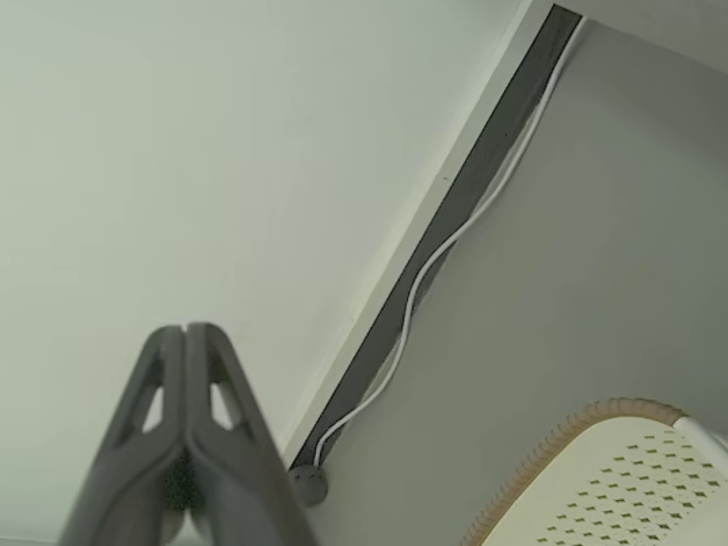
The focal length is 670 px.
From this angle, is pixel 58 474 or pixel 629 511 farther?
pixel 58 474

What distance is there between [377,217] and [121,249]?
0.857 ft

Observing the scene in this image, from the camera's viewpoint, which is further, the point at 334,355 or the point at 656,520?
the point at 334,355

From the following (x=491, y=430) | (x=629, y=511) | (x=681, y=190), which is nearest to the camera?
(x=629, y=511)

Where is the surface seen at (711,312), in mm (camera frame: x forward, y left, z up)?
(523, -222, -27)

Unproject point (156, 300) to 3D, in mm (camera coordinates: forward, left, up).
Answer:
(681, 211, -28)

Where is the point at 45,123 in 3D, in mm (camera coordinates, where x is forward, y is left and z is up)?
(542, 270, 132)

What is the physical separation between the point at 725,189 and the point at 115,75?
17.80 inches

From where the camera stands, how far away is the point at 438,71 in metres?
0.65

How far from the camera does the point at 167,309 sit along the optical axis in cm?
69.0

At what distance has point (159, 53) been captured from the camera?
54.9cm

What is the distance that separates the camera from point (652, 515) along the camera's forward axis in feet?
1.58

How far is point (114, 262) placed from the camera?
0.64 meters

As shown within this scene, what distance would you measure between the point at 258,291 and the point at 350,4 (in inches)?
11.57

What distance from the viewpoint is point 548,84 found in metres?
0.67

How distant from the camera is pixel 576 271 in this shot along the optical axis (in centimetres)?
62.0

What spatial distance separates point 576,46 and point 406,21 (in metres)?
0.15

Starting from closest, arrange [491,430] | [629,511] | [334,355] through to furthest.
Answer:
[629,511] → [491,430] → [334,355]

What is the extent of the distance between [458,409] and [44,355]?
16.87 inches

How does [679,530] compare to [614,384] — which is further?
[614,384]

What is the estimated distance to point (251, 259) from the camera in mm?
695

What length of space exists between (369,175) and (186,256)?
196mm

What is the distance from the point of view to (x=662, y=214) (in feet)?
1.86
